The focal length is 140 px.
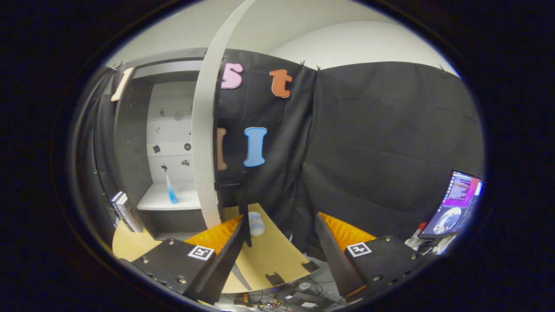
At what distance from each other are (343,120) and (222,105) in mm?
845

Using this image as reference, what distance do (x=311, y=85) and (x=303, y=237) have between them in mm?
1798

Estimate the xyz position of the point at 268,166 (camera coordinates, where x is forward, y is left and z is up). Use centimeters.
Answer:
(119.0, 10.0, -4.7)

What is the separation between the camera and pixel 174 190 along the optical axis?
528 mm

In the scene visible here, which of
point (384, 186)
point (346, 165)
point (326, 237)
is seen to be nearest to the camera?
point (326, 237)

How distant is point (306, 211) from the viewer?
1347mm

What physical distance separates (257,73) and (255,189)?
1.10m

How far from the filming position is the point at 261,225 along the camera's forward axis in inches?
31.85

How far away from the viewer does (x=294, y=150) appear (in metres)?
1.22

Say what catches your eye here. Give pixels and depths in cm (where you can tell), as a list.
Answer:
- lit monitor [455, 203]
- wooden table [269, 260]: 51.0 cm
- dark cabinet [130, 143]

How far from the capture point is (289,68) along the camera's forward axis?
3.156ft

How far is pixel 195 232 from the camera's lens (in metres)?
0.52

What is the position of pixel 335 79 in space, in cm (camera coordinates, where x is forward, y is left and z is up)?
(87.1, -42.6, 72.8)

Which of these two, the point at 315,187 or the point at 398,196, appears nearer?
the point at 398,196

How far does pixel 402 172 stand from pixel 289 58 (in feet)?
4.91

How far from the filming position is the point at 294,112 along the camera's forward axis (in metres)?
1.08

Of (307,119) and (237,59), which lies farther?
(307,119)

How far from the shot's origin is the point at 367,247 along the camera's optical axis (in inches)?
2.57
